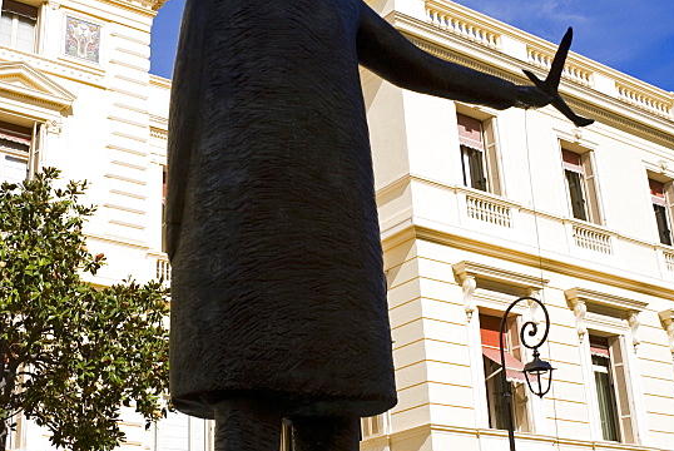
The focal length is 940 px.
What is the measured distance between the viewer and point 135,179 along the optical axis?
18791 mm

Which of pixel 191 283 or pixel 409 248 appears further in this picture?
pixel 409 248

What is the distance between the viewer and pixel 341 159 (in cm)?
283

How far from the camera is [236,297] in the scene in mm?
2568

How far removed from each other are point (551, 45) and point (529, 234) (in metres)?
5.99

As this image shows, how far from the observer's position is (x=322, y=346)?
2.58 m

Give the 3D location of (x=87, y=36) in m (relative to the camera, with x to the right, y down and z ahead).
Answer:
(-5.28, -3.99, 19.39)

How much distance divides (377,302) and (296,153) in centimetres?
50

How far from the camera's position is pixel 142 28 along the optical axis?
20.2 meters

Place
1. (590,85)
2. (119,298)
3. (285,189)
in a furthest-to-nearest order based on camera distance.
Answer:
1. (590,85)
2. (119,298)
3. (285,189)

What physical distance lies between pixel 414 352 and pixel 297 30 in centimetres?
1634

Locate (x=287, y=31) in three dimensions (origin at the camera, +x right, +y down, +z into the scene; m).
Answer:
(-0.16, -0.60, 2.91)

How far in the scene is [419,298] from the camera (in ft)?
62.5

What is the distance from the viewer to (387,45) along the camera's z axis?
335 cm

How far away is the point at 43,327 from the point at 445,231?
10.5 meters

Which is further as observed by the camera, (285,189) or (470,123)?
(470,123)

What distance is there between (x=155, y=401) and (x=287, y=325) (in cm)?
968

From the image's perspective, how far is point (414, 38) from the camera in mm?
21232

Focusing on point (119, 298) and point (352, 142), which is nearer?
point (352, 142)

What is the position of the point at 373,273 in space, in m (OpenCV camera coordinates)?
(0.11, 0.14, 2.82)

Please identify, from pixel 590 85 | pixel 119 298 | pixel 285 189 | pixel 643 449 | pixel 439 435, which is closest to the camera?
pixel 285 189

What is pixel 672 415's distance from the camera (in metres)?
22.3

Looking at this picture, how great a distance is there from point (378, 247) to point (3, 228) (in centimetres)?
967
